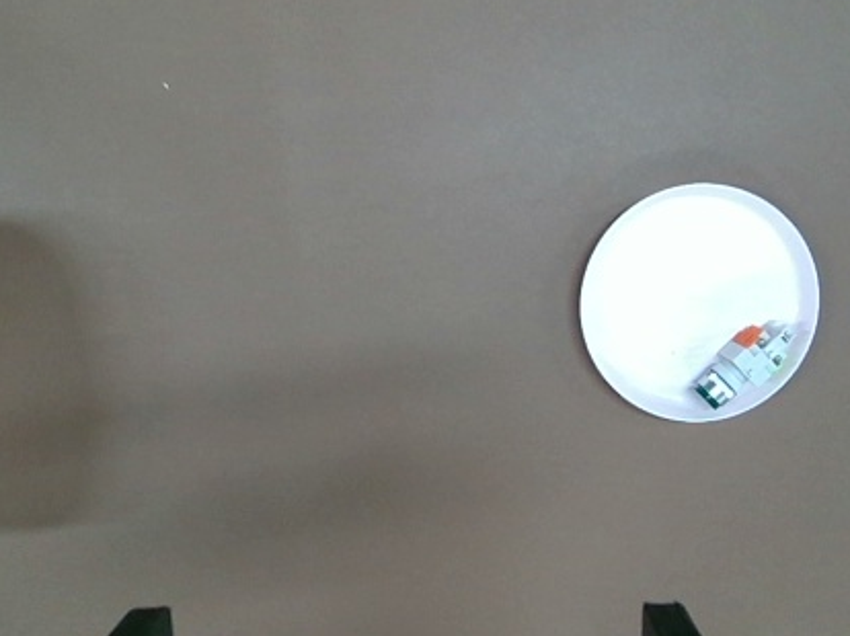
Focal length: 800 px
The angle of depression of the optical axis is 83 deg.
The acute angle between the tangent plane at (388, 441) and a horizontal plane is 0 deg.
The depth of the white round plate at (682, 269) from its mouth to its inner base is 10 millimeters.
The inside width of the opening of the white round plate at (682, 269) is 166 millimeters.
